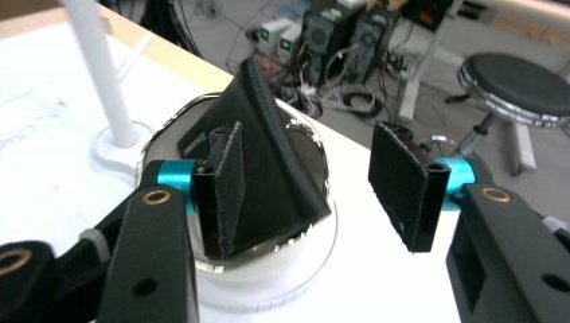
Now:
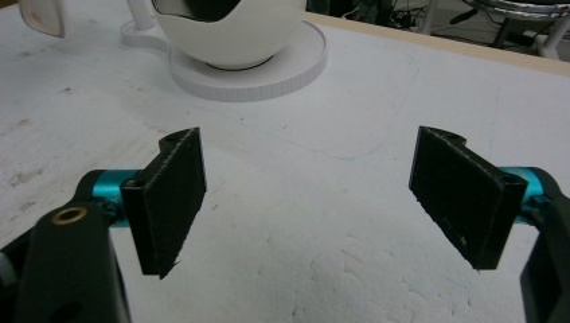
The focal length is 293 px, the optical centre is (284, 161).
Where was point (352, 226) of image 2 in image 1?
out of view
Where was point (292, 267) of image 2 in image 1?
out of view
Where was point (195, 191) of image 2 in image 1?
on the gripper
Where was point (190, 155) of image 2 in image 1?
on the gripper
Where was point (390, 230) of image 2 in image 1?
out of view
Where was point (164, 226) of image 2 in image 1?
on the gripper
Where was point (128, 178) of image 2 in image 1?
on the gripper
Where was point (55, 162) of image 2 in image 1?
out of view
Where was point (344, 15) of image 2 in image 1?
[340, 51]
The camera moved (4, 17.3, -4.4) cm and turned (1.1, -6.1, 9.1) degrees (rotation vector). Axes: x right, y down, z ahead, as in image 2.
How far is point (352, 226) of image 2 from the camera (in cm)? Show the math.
In image 1: out of view, so can't triangulate
Depth by eye ≈ 17.2 cm
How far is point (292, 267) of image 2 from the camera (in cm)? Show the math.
In image 1: out of view, so can't triangulate
Depth by eye ≈ 15.7 cm
